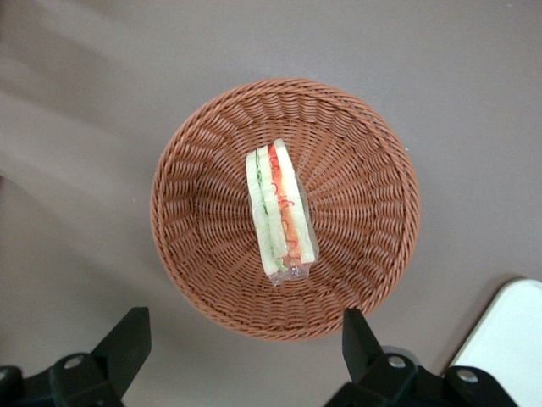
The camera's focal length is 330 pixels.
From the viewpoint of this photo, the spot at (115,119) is 0.401 metres away.
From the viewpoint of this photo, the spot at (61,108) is 0.402 metres away.
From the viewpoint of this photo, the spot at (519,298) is 0.414 metres away.
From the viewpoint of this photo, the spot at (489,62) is 0.368 metres away.
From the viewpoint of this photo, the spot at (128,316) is 0.135 metres away.
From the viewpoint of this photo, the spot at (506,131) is 0.381 metres away.
